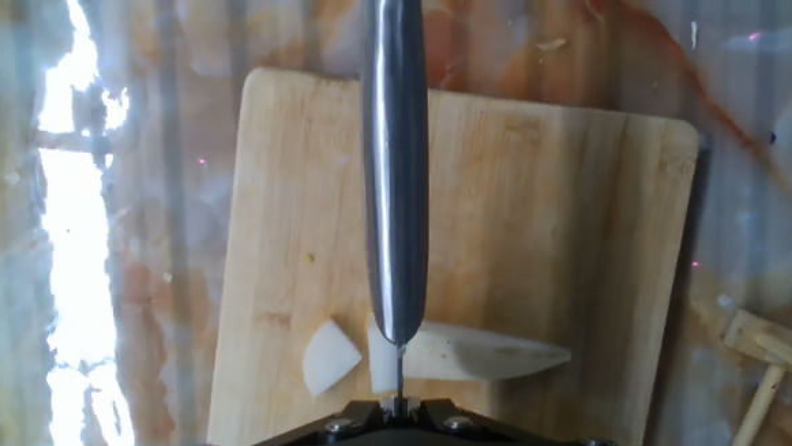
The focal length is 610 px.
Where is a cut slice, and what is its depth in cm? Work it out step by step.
Location: (329, 358)
Opposite edges: (304, 374), (347, 337)
Size in pixels = sqrt((347 - 304)^2 + (374 - 337)^2) = 57 px
Actual size: about 3.1 cm
Depth = focal length * actual size / size in pixels = 610 * 3.1 / 57 = 33.2 cm
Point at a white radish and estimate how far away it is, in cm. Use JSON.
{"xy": [483, 356], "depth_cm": 31.4}
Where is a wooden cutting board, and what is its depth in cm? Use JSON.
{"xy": [570, 217], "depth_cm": 31.9}
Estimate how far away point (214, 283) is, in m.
0.347
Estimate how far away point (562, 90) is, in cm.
32.8
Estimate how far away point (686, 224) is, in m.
0.334
